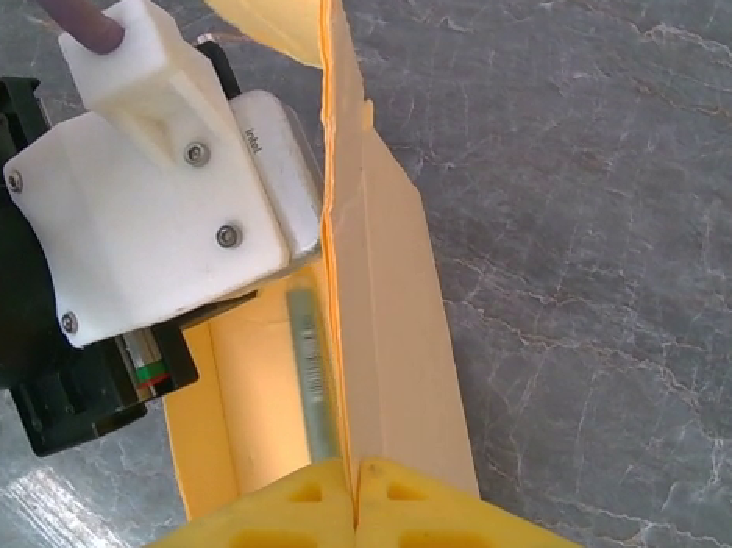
> How much larger is the depth of the spot at pixel x=556, y=314 than that of the spot at pixel x=91, y=216?
Options: 11.5 cm | 6.1 cm
11.5 cm
> Quick one: the spot at pixel x=700, y=501 nearer the lens than the spot at pixel x=448, y=28?
Options: Yes | No
Yes
> Quick one: depth of the spot at pixel x=665, y=47?
Options: 27.5 cm | 107.4 cm | 13.9 cm | 54.3 cm
27.5 cm
> Is the camera more than 5.9 cm away from the spot at pixel x=236, y=250?
Options: Yes | No
Yes
> How far from the spot at pixel x=91, y=216 is the spot at pixel x=448, y=28?
Options: 5.6 cm | 10.7 cm | 2.9 cm | 20.4 cm
20.4 cm
> From the viewpoint of this shot, is the spot at pixel x=433, y=160 under 20 cm away?
Options: Yes | No
No
